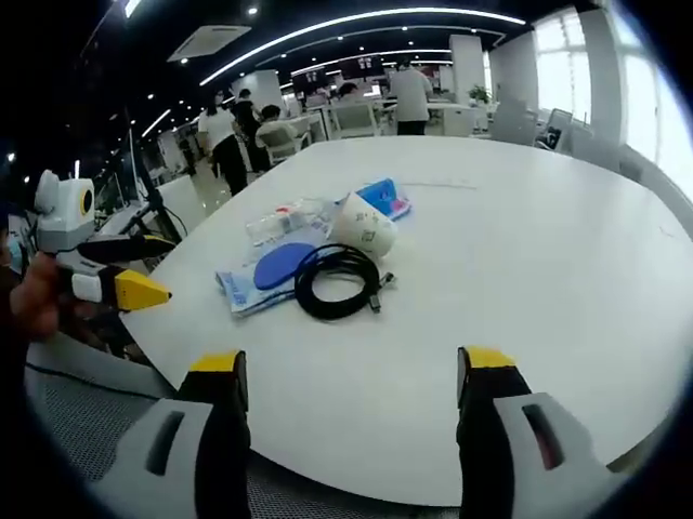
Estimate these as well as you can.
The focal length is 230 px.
In the depth comparison of the blue disc and the white cup, the closer one is the white cup.
The real-world width of the white cup is close to two inches.
